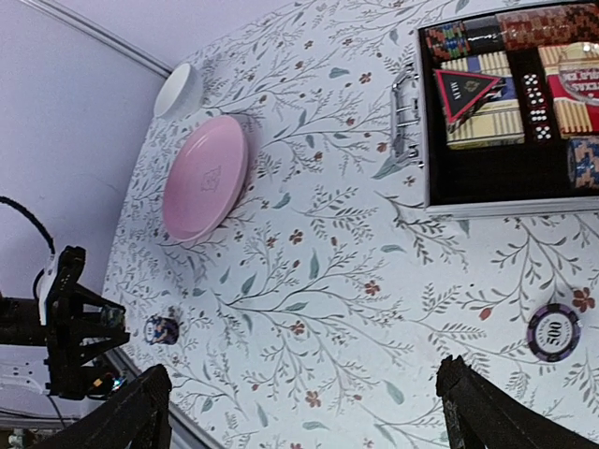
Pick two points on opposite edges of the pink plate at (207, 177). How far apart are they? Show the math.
Physical span ≈ 19.3 cm
Edge pixels: (183, 241), (228, 116)
Span in pixels = √((228 − 183)² + (241 − 116)²) = 133 px
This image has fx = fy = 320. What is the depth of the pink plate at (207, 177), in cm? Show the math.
Distance = focal length × physical span ÷ span in pixels = 320 × 19.3 ÷ 133 = 46.4 cm
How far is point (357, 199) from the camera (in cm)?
30.7
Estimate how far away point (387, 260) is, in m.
0.272
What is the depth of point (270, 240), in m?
0.363
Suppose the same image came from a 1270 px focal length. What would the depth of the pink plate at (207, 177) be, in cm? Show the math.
Distance = focal length × physical span ÷ span in pixels = 1270 × 19.3 ÷ 133 = 184.3 cm
